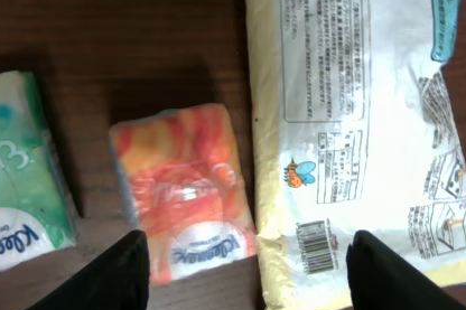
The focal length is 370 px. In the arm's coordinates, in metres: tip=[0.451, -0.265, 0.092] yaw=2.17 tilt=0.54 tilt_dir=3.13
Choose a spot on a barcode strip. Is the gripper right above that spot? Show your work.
Barcode strip: pixel (311, 233)
Where the gripper would land: (195, 200)
Offset right in the picture ≈ 0.061 m
Offset up in the picture ≈ -0.022 m
Picture right, in the arm's axes = (cos(yaw), sin(yaw)) = (cos(2.17), sin(2.17)) = (-0.564, 0.826)
Picture up, in the arm's axes = (-sin(yaw), cos(yaw)) = (-0.826, -0.564)
Move = offset right × picture right + offset up × picture up = 0.061 × (-0.564, 0.826) + (-0.022) × (-0.826, -0.564) = (-0.016, 0.063) m
Goal = tip + move = (0.451, -0.265) + (-0.016, 0.063) = (0.435, -0.202) m
Length of the move = √((-0.016)² + 0.063²) = 0.065 m
Lined up (within 0.02 m)? 0.065 ≥ 0.02, so no
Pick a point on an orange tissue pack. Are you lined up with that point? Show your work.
Orange tissue pack: pixel (174, 147)
Where the gripper would land: (195, 200)
Offset right in the picture ≈ -0.009 m
Offset up in the picture ≈ 0.023 m
Picture right, in the arm's axes = (cos(yaw), sin(yaw)) = (cos(2.17), sin(2.17)) = (-0.564, 0.826)
Picture up, in the arm's axes = (-sin(yaw), cos(yaw)) = (-0.826, -0.564)
Move = offset right × picture right + offset up × picture up = -0.009 × (-0.564, 0.826) + 0.023 × (-0.826, -0.564) = (-0.014, -0.020) m
Goal = tip + move = (0.451, -0.265) + (-0.014, -0.020) = (0.437, -0.285) m
Length of the move = √((-0.014)² + (-0.020)²) = 0.024 m
Lined up (within 0.02 m)? 0.024 ≥ 0.02, so no
